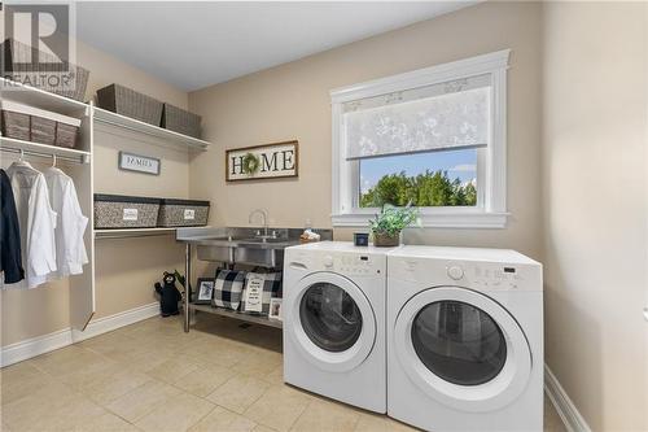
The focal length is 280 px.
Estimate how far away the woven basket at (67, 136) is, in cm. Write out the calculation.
Opposite edges: (67, 123), (67, 148)
True size ~ 16.2 cm
Size in the image = 148 - 123 = 25 px
Distance = focal length * true size / size in the image = 280 * 16.2 / 25 = 181.4 cm
